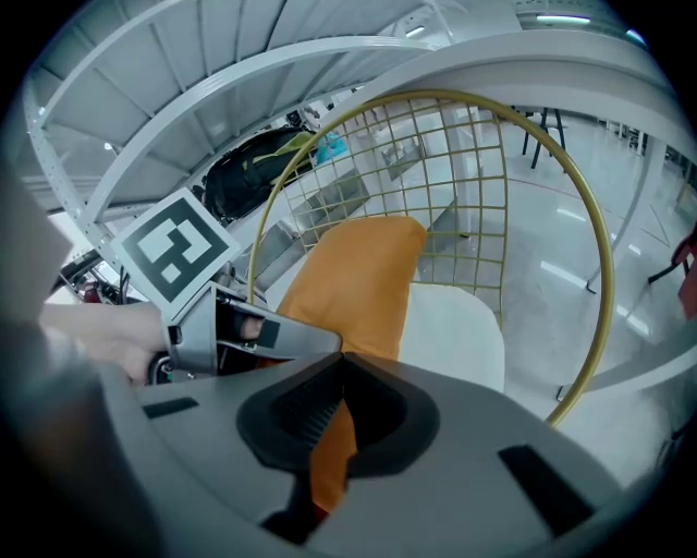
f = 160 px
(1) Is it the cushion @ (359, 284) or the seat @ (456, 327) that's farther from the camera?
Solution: The seat
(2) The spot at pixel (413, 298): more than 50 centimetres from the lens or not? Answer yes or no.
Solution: No
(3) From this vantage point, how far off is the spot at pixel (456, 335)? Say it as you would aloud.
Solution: Nineteen centimetres
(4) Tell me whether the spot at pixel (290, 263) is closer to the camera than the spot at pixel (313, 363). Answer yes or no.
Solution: No
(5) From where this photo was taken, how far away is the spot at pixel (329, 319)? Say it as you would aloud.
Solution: Fifteen centimetres
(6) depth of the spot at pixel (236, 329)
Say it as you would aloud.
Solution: Ten centimetres
